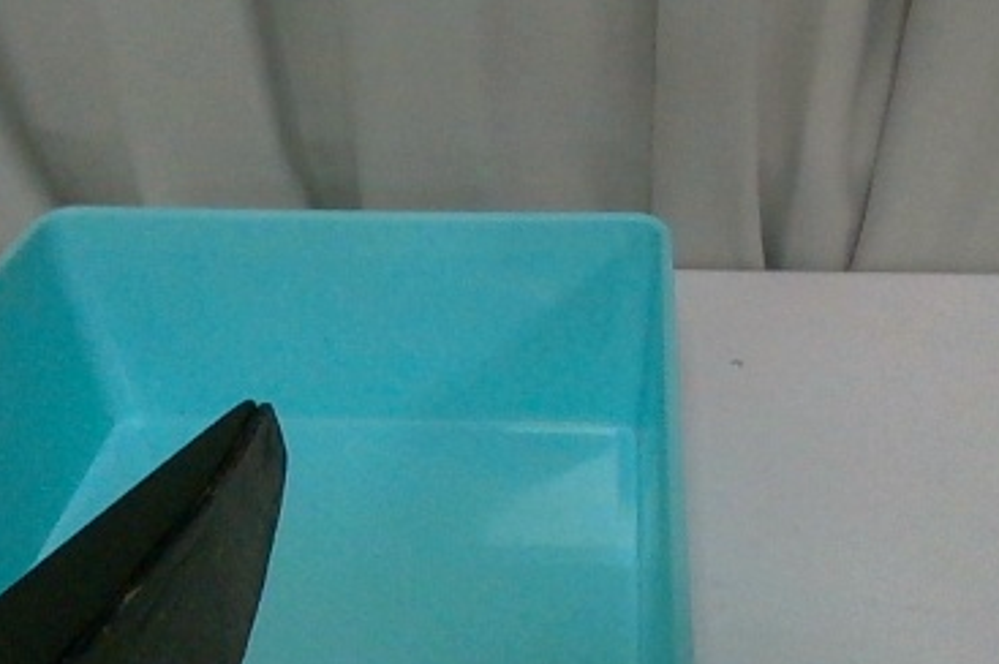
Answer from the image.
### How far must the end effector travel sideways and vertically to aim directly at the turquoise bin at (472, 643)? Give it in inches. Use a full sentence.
For the TCP to aim directly at the turquoise bin, the required in-plane correction is 2.1 inches left and 9.8 inches down.

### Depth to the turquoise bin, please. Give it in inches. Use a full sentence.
In camera coordinates, the turquoise bin has a depth of 14.4 inches.

